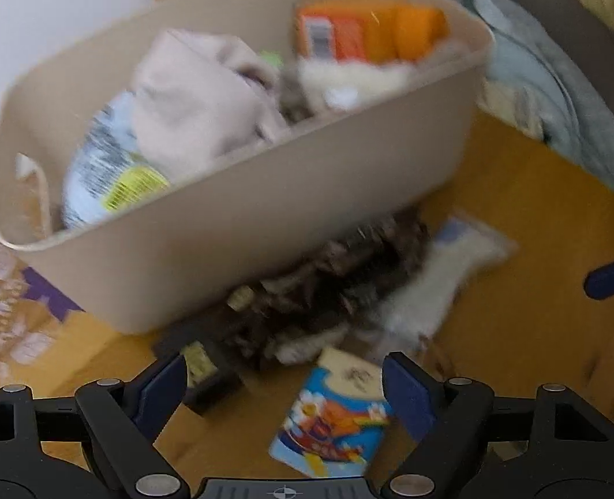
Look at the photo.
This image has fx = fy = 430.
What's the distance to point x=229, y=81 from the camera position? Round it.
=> approximately 8 in
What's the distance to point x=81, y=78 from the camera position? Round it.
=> approximately 11 in
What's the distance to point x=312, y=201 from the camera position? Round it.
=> approximately 8 in
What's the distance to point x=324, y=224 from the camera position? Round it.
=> approximately 9 in
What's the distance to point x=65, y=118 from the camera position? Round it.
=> approximately 12 in
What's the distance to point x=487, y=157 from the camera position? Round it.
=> approximately 13 in
